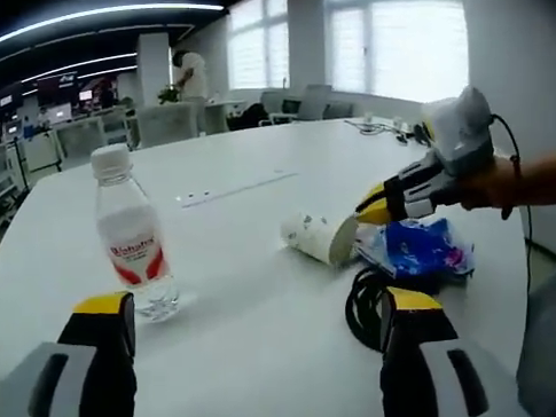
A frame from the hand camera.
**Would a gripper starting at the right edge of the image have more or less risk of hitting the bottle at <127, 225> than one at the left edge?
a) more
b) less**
b) less

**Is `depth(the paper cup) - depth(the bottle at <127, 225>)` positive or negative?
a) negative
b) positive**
b) positive

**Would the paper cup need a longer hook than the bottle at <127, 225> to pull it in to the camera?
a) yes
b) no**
a) yes

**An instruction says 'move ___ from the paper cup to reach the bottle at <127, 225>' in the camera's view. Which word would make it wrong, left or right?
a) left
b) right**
b) right

